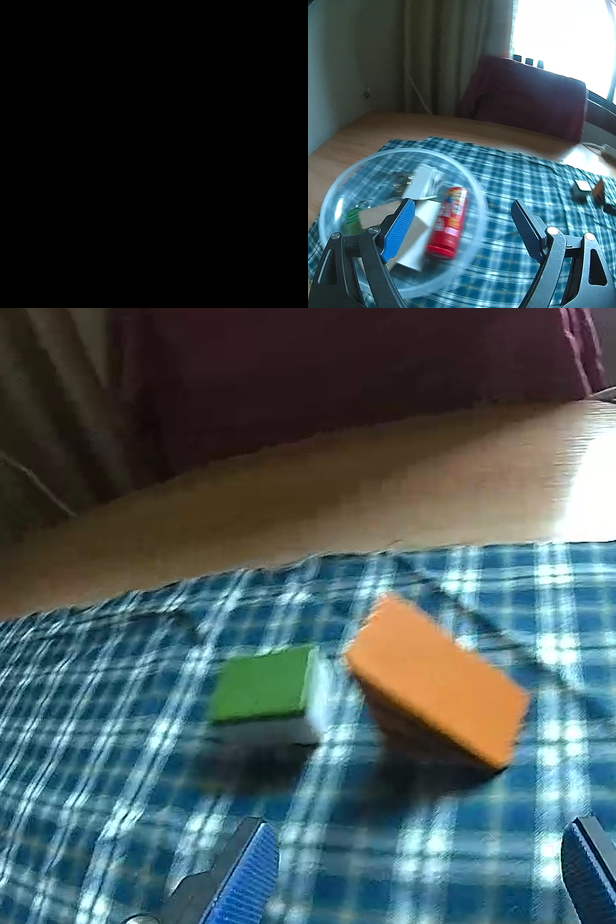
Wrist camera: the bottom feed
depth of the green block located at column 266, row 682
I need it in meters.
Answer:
About 0.175 meters
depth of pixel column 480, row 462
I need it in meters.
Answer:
About 0.280 meters
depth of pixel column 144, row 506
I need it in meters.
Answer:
About 0.422 meters
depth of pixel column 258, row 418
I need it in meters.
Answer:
About 0.459 meters
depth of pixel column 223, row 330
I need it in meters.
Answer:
About 0.417 meters
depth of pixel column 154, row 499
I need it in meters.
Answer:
About 0.423 meters
